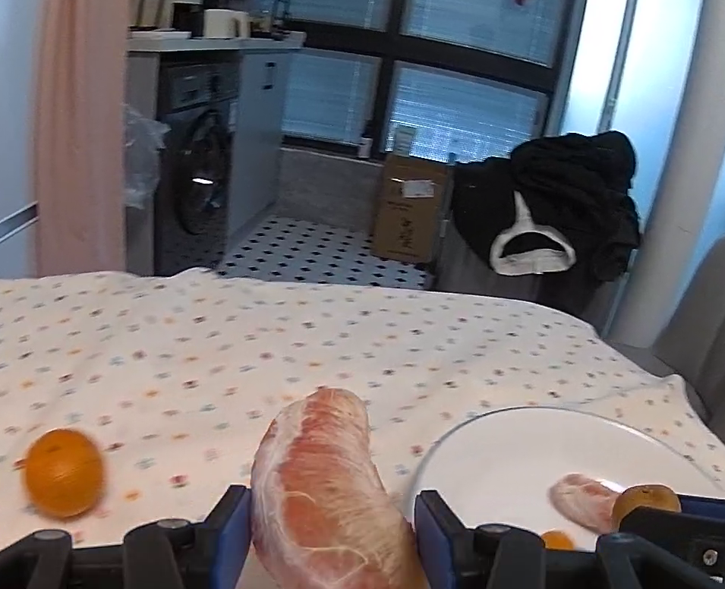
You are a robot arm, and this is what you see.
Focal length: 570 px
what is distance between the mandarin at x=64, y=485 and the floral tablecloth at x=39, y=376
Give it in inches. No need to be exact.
Around 5 inches
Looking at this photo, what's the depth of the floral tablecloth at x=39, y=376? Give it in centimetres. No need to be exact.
Around 32 centimetres
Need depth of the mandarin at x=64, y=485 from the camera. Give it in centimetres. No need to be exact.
Around 22 centimetres
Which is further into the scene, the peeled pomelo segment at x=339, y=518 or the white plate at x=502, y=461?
The white plate
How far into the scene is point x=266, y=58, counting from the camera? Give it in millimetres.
Around 2219 millimetres
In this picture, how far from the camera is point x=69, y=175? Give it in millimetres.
Around 1059 millimetres
